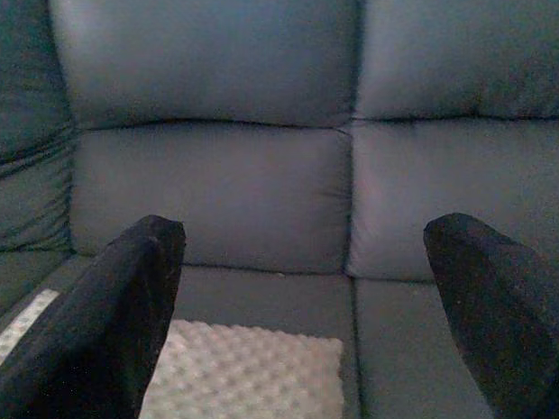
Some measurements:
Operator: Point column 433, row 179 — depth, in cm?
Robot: 56.9 centimetres
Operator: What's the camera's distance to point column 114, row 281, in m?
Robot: 0.064 metres
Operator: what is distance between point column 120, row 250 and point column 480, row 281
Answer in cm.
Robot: 7.4 centimetres
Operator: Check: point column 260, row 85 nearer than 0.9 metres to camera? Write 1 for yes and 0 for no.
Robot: 1
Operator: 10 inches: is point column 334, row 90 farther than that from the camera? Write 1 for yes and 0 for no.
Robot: 1
